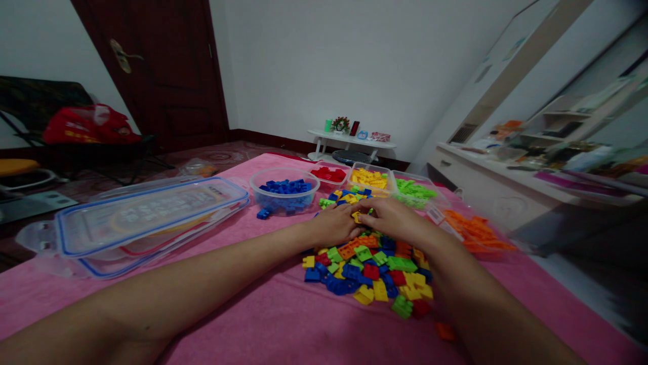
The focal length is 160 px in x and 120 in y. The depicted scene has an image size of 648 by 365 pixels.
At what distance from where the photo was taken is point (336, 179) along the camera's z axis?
1.587 feet

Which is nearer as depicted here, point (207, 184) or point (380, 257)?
point (380, 257)

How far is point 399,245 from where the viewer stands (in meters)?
0.27

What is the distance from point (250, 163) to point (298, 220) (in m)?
0.38

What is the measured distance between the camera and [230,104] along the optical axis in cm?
211.5

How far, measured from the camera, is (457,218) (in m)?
0.35

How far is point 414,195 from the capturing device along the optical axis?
48.5cm

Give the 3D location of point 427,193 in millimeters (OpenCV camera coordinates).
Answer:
(343, 51, 500)

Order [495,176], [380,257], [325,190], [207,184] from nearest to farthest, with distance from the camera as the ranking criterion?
[380,257] → [207,184] → [325,190] → [495,176]

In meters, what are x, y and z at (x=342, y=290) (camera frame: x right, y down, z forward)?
(0.029, 0.194, 0.209)

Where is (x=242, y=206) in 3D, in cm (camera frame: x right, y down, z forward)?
(-17.4, 7.3, 34.5)

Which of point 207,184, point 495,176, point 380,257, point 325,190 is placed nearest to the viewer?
point 380,257

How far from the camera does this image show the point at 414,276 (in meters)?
0.23

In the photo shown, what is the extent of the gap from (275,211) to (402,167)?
1.93 m

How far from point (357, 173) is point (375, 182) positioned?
8.8 centimetres

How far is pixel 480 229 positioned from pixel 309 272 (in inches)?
14.79

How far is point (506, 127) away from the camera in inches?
39.99

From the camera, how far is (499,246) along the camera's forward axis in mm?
284

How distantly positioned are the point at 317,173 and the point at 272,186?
0.15 metres

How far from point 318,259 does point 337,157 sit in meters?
1.05

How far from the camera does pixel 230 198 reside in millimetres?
335

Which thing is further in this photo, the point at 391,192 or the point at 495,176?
the point at 495,176
